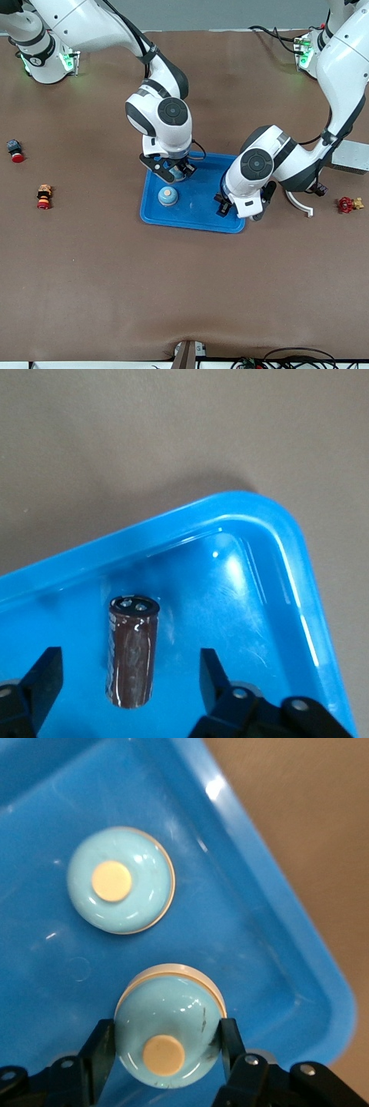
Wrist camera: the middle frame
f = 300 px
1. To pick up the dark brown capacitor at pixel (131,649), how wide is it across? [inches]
about 1.1 inches
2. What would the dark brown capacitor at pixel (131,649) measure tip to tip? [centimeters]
about 6.7 centimeters
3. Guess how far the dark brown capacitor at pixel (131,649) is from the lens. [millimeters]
about 165 millimeters
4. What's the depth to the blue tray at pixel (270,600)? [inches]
about 7.0 inches
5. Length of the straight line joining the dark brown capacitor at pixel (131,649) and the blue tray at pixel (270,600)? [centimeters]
about 8.7 centimeters
